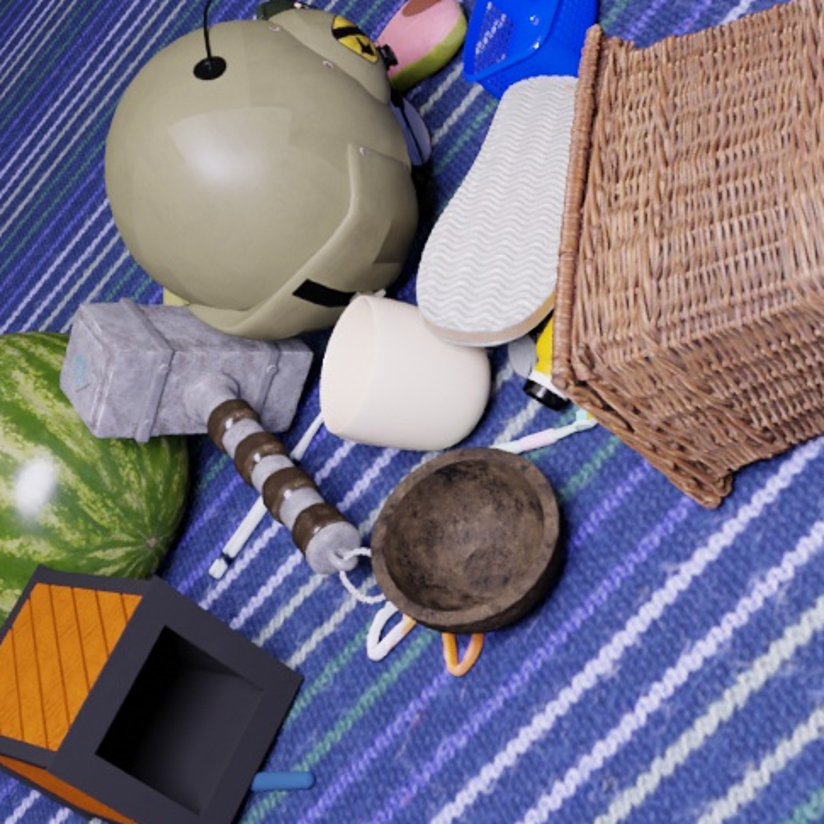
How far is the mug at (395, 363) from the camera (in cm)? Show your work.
Opposite edges: (320, 373), (491, 373)
True span across the line of sight ≈ 11.8 cm
Span in the image = 491 - 320 = 171 px
Focal length ≈ 1560 px
Distance = focal length * true span / span in the image = 1560 * 11.8 / 171 = 107.6 cm
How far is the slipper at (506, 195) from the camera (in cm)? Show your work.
Opposite edges: (513, 84), (486, 347)
True span across the line of sight ≈ 18.5 cm
Span in the image = sqrt((513 - 486)^2 + (347 - 84)^2) = 264 px
Distance = focal length * true span / span in the image = 1560 * 18.5 / 264 = 109.3 cm
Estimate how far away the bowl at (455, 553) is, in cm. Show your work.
Opposite edges: (369, 538), (566, 538)
True span across the line of sight ≈ 12.2 cm
Span in the image = 566 - 369 = 197 px
Distance = focal length * true span / span in the image = 1560 * 12.2 / 197 = 96.6 cm
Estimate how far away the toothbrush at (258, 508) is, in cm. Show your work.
Opposite edges: (319, 418), (213, 579)
True span across the line of sight ≈ 15.1 cm
Span in the image = sqrt((319 - 213)^2 + (579 - 418)^2) = 193 px
Distance = focal length * true span / span in the image = 1560 * 15.1 / 193 = 122.1 cm
